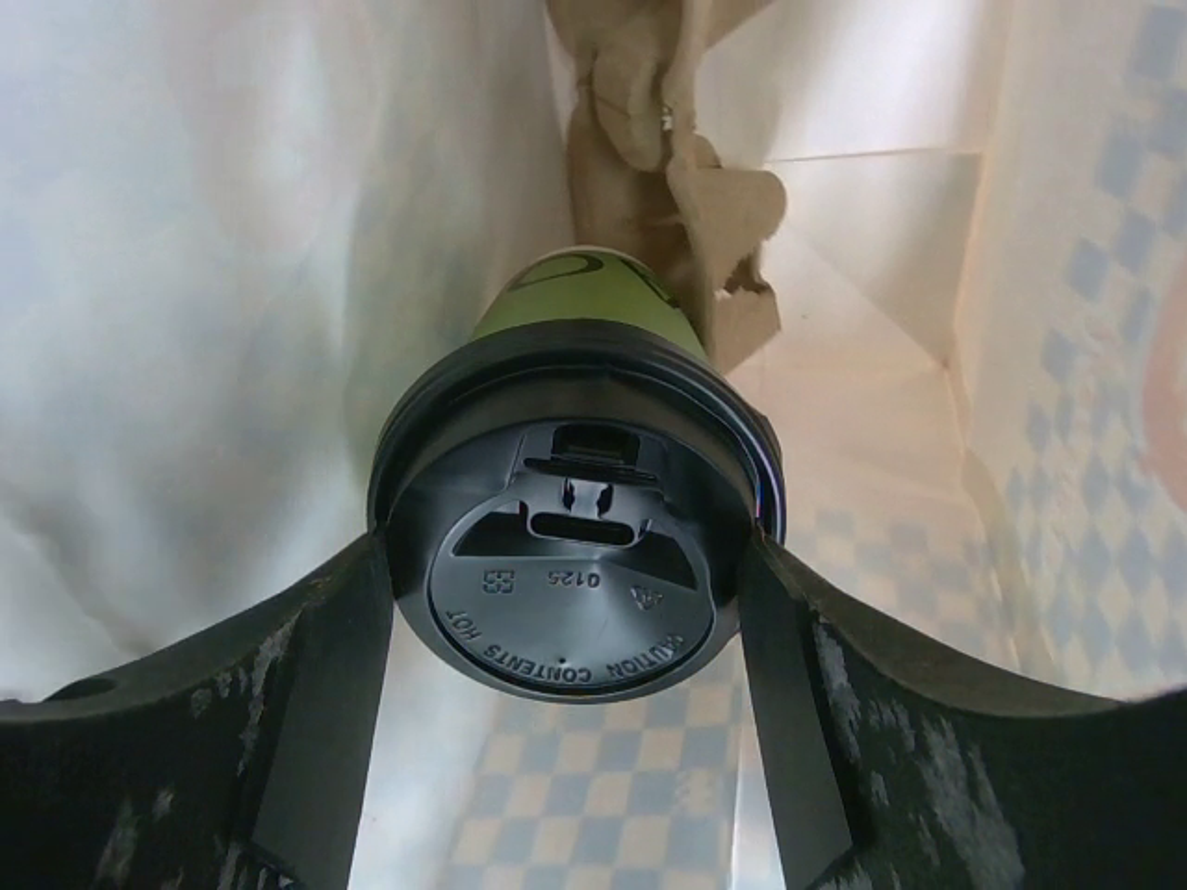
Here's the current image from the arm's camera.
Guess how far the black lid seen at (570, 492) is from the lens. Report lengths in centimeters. Approx. 12.7 cm
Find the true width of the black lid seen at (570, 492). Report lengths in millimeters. Approx. 71 mm
